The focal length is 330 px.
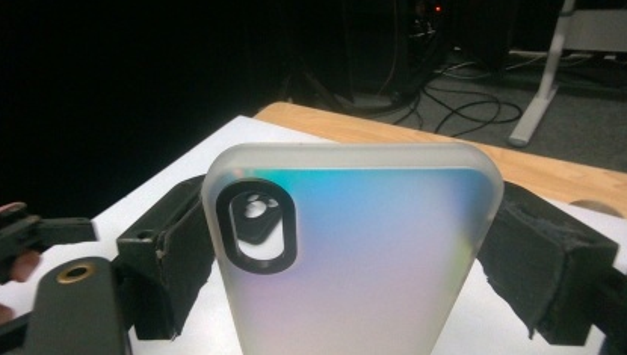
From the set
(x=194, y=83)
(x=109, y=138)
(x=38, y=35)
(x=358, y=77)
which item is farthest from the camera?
(x=358, y=77)

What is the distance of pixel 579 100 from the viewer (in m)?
1.466

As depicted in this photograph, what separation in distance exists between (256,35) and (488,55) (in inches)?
44.15

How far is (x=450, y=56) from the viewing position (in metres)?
2.014

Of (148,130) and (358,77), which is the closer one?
(148,130)

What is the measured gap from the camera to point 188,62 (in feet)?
3.774

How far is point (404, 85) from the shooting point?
162.7 centimetres

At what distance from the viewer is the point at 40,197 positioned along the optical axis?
0.835m

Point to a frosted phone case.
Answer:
(361,260)

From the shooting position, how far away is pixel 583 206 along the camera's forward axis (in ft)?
1.182

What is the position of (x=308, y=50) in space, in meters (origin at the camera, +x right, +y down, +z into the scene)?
(-0.021, -0.584, 1.505)

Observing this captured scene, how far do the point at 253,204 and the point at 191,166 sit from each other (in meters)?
0.168

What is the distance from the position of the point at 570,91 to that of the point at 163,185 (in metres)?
1.803

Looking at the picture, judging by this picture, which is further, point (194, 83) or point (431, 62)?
point (431, 62)

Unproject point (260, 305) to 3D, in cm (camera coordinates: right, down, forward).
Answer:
(-1.4, 3.5, 8.8)

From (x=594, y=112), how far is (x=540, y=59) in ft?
1.690

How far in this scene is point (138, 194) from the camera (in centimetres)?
49.7

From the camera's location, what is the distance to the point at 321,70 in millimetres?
1523
